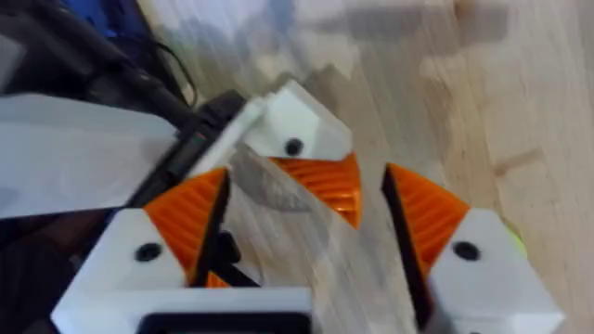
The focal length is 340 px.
**Question:** I want to know how far the point at (63,67) is from the point at (460,307).
1. 9.4 inches 2. 5.4 inches
**Answer:** 1

**Question:** The point at (63,67) and the point at (460,307): which is further from the camera?
1. the point at (460,307) 2. the point at (63,67)
**Answer:** 2

**Question:** distance camera the point at (258,210)
1. 36.1 inches 2. 16.5 inches 3. 78.9 inches
**Answer:** 2

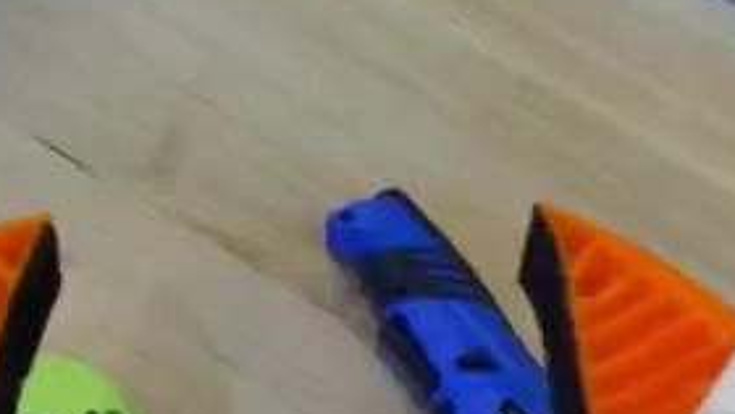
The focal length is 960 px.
**Question:** I want to know how far the point at (652,82) is from the point at (395,121).
1. 3.9 inches 2. 9.7 inches 3. 15.4 inches 4. 6.1 inches
**Answer:** 4

**Question:** The point at (187,208) and the point at (652,82): which is further from the camera?
1. the point at (187,208) 2. the point at (652,82)
**Answer:** 2

**Question:** distance camera the point at (437,58)
1. 34.6 inches 2. 58.0 inches 3. 20.6 inches
**Answer:** 3

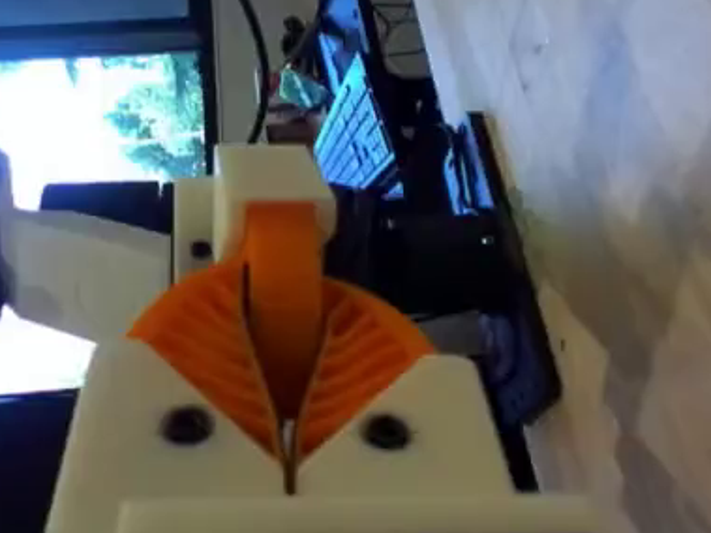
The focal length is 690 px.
**Question:** I want to know how far the point at (77,124) is from the point at (96,38).
1. 37.9 inches 2. 3.6 inches 3. 7.9 inches 4. 17.3 inches
**Answer:** 4

**Question:** The point at (691,357) and the point at (347,297): which is further from the camera?
1. the point at (691,357) 2. the point at (347,297)
**Answer:** 1

**Question:** distance camera the point at (96,38)
1. 125.6 inches 2. 273.5 inches 3. 595.7 inches 4. 57.6 inches
**Answer:** 1

